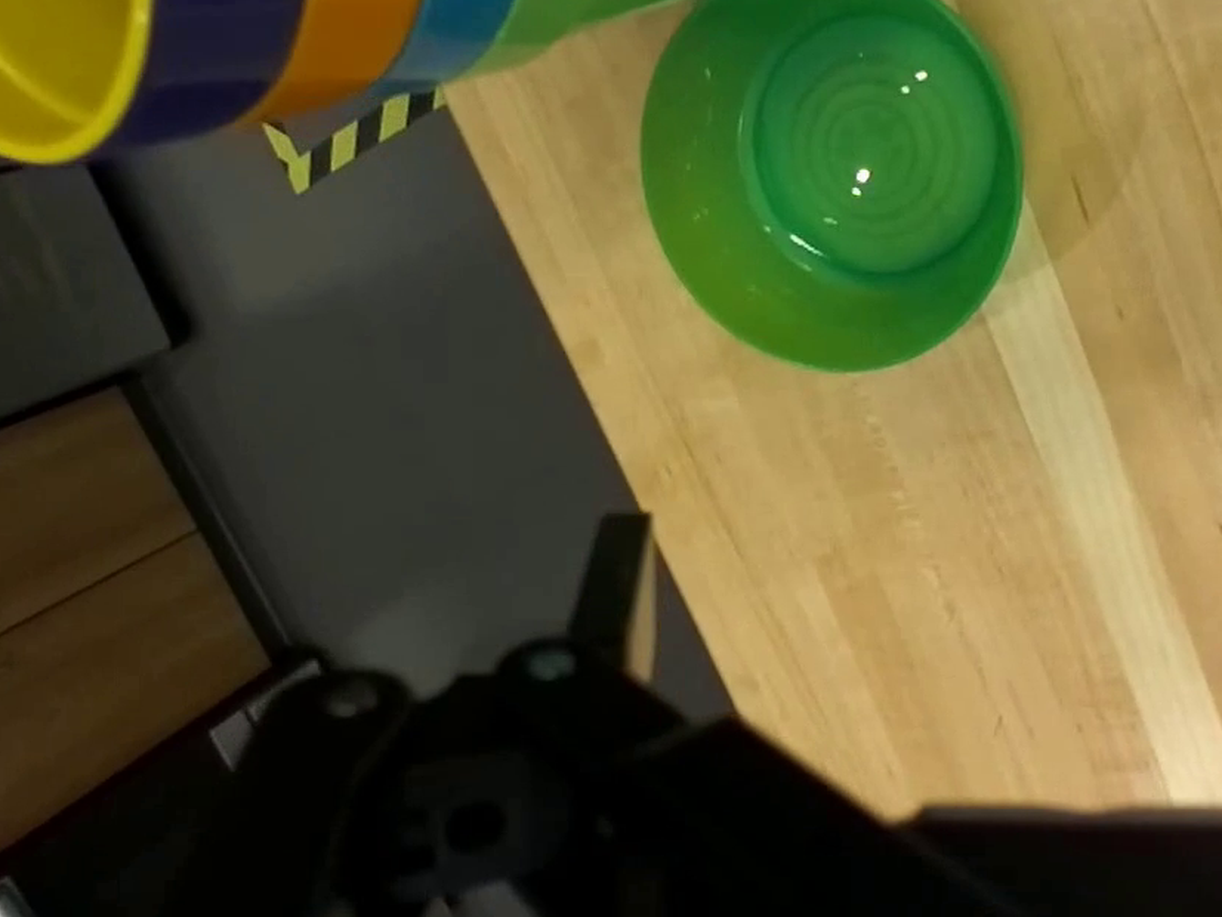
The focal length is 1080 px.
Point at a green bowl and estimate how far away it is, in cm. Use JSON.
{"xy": [832, 129], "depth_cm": 35.8}
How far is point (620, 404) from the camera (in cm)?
45.2
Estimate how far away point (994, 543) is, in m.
0.398
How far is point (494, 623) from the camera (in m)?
2.086
